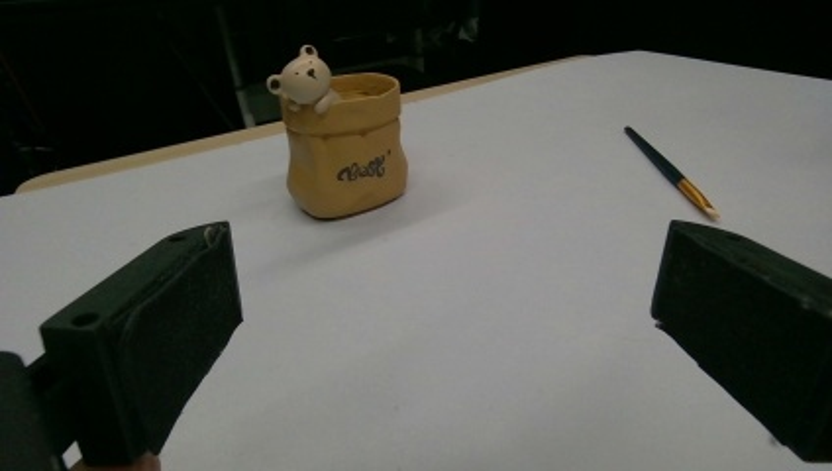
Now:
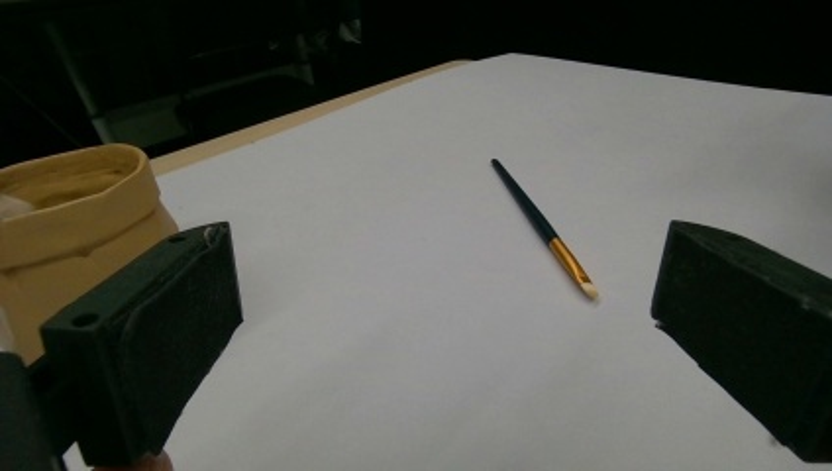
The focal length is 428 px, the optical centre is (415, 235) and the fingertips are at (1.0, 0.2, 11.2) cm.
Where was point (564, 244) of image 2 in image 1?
[691, 183]
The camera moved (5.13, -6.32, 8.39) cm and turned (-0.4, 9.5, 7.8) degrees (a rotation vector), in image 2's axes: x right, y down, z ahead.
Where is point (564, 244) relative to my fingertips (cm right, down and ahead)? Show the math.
Match in image 1: (691, 183)
Lens distortion: small
Without the rotation = (691, 183) rotated by (0.4, -9.5, -7.8) degrees = (591, 155)
Shift in y = 155 - 244 = -89 px
Pixels from centre = 155 - 235 = -80 px
Depth = (focal length * move down - pixels from centre * move ahead) / shift = (428 * (-6.32) - (-80) * 8.39) / (-89) = (-2704.96 - (-671.2)) / (-89) = -2033.76 / (-89) = 22.9 cm
Right of the camera = (x - centre x) * depth / focal length = (564 - 415) * 22.9 / 428 = 8.0 cm
Down from the camera = (y - centre y) * depth / focal length = (244 - 235) * 22.9 / 428 = 0.5 cm
From the fingertips = (right, down, depth) - fingertips = (8.0, 0.5, 22.9) - (1.0, 0.2, 11.2) = (7.0, 0.3, 11.7) cm
Would the fingertips close on that exact spot? no
